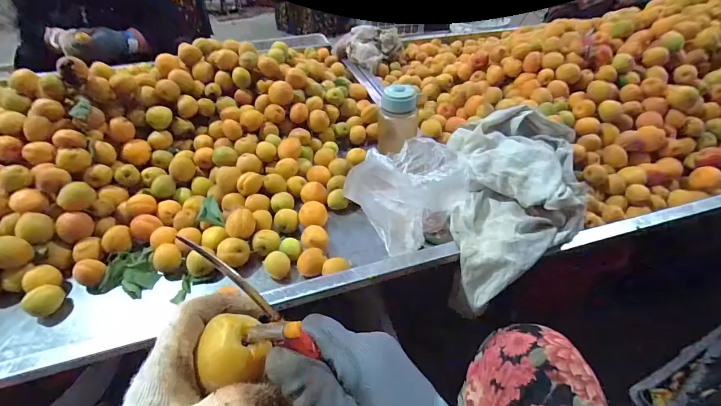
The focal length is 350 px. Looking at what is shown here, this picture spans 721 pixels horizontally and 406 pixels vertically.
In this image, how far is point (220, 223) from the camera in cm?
61.6

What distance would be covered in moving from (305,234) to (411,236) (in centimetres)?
18.0

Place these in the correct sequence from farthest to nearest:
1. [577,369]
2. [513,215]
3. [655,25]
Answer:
1. [655,25]
2. [513,215]
3. [577,369]

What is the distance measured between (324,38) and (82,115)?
1.539m

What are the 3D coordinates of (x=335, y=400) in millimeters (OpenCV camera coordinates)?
(-13, 105, 183)

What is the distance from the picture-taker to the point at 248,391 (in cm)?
19.4

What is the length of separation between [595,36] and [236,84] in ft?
2.822

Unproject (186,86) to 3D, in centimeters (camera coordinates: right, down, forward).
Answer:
(-39.5, -26.3, 78.2)

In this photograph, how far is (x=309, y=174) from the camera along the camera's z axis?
734 millimetres

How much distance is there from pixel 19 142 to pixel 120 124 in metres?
0.160

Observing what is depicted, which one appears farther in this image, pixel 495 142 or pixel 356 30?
pixel 356 30

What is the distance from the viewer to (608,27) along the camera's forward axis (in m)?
0.858

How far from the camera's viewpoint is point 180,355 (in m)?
0.203

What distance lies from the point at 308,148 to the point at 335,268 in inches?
13.37

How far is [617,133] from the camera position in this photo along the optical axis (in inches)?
28.38

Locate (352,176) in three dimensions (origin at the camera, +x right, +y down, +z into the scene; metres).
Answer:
(-0.011, -0.038, 0.488)

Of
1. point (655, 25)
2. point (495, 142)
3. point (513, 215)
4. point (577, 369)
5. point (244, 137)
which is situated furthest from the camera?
point (655, 25)

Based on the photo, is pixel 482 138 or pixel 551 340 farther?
pixel 482 138

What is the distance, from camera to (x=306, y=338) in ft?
0.673

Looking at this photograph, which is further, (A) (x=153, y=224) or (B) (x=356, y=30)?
(B) (x=356, y=30)

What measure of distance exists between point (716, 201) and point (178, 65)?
3.788 ft

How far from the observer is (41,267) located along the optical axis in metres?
0.552

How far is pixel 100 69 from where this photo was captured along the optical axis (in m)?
0.696
